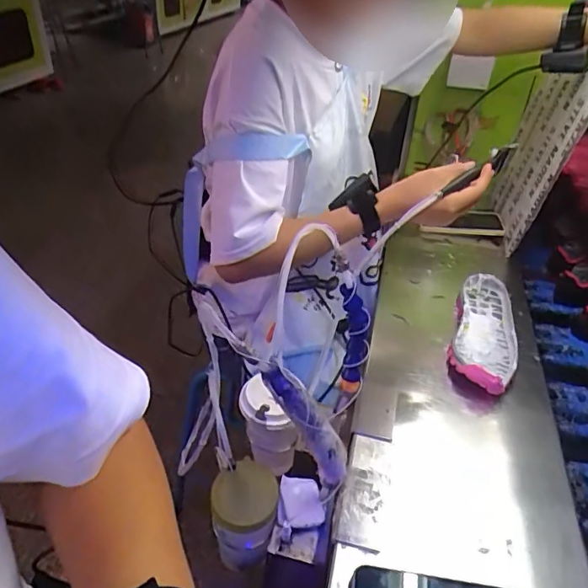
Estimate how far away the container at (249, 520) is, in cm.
57.8
